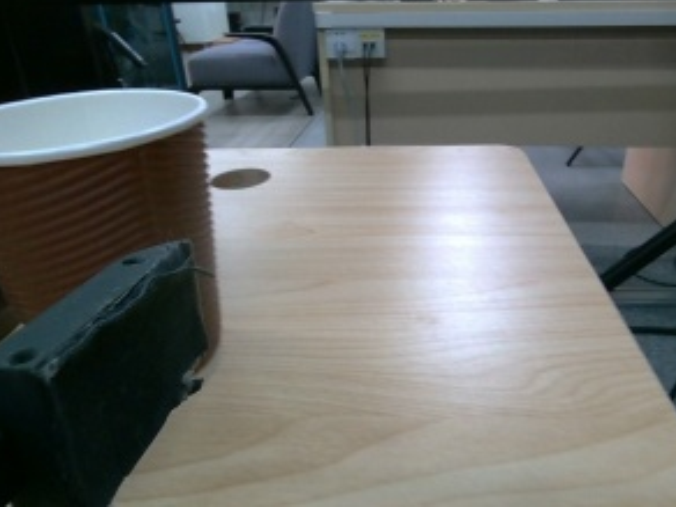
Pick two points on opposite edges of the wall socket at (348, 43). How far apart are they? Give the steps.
True size ~ 16.2 cm
Endpoints: (327, 43), (383, 43)
Apparent size = 383 - 327 = 56 px
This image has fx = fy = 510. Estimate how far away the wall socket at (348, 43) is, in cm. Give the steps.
Distance from the camera = focal length * true size / apparent size = 510 * 16.2 / 56 = 147.5 cm
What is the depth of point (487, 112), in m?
1.526
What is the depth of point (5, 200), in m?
0.139
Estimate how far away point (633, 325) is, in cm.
125.7
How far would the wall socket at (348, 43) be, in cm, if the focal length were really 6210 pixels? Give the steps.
Distance from the camera = focal length * true size / apparent size = 6210 * 16.2 / 56 = 1796.5 cm
